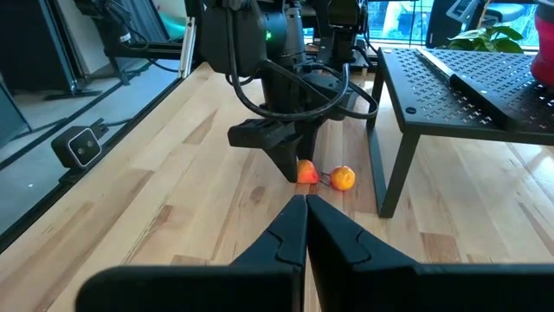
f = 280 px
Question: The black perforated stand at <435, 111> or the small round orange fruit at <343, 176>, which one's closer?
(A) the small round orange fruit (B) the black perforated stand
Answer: B

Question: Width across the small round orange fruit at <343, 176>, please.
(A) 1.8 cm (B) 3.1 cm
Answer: B

